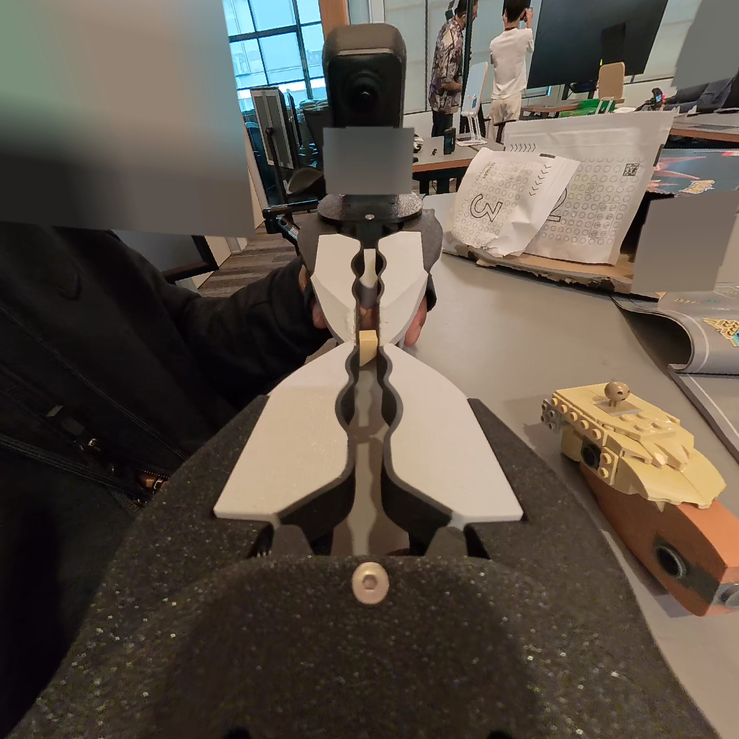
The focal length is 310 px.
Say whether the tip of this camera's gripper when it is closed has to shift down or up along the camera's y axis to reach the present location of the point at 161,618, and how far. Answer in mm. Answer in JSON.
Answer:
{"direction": "down", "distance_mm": 46}

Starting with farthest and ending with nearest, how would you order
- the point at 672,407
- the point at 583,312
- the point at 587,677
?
1. the point at 583,312
2. the point at 672,407
3. the point at 587,677

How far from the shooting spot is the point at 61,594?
0.160m

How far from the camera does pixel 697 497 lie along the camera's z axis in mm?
121

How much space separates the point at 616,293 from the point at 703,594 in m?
0.297

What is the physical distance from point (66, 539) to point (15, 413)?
0.239ft

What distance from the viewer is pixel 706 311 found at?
0.772ft

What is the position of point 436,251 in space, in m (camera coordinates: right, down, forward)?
(0.039, -0.069, 0.182)

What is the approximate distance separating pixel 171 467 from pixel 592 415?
28.0 cm

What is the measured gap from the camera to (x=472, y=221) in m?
0.415

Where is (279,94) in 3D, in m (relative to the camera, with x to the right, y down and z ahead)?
(-0.408, -1.248, 1.407)

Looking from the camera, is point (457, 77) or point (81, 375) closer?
point (81, 375)

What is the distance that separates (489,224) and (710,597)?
1.303 ft

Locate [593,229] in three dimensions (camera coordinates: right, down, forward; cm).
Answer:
(25.5, -16.0, 35.3)

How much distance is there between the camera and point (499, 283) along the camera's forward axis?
37.1 centimetres

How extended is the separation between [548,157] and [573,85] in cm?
585.1

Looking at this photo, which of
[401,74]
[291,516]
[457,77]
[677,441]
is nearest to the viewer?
[291,516]

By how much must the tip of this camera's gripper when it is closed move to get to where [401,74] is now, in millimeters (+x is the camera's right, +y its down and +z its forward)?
(17, -147, 21)

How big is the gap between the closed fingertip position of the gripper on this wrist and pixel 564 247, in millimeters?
363

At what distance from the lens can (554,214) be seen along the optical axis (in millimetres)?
372

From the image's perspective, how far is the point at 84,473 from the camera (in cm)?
17.5

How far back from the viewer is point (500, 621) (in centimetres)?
4.6

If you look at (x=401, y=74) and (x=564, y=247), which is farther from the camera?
(x=564, y=247)

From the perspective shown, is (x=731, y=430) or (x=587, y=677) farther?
(x=731, y=430)

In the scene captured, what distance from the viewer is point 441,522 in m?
0.065

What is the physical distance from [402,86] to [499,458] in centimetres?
20.1

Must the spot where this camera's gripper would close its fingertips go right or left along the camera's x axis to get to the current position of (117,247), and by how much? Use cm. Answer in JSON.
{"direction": "left", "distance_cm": 21.8}
